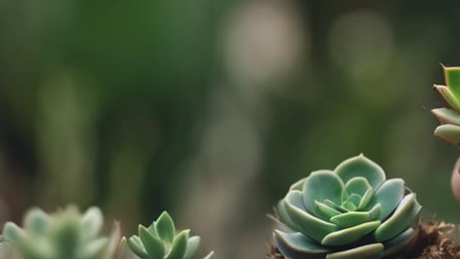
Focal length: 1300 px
depth gap the spot at (348, 252) vs the spot at (72, 241) (mm) = 63
the small succulent sprout at (346, 218) distance from viewpoint (mm) = 464
Euclidean distance the spot at (348, 252) to the small succulent sprout at (346, 218) (mm) = 14
the spot at (323, 245) depth value (mm) = 468
the spot at (388, 207) z-depth (mm) = 477
range the spot at (72, 241) to the spot at (388, 207) (mm) = 128
